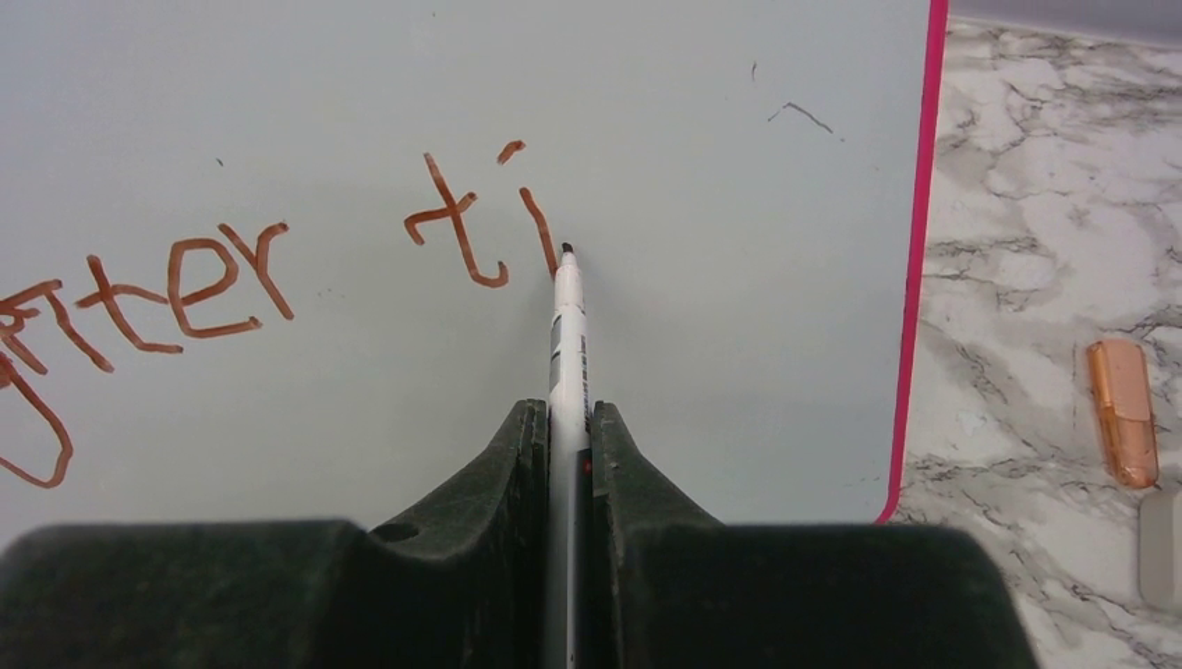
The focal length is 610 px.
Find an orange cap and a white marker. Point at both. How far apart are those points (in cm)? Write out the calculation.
Orange cap: pixel (1121, 411), depth: about 33.9 cm
White marker: pixel (568, 321), depth: about 15.7 cm
Offset across the image: about 30.9 cm
Depth offset = 33.9 - 15.7 = 18.2 cm
Distance = sqrt(offset across the image^2 + depth offset^2) = sqrt(30.9^2 + 18.2^2) = 35.9 cm
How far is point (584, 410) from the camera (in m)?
0.14
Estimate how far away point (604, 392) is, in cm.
22.4
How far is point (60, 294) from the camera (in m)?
0.17
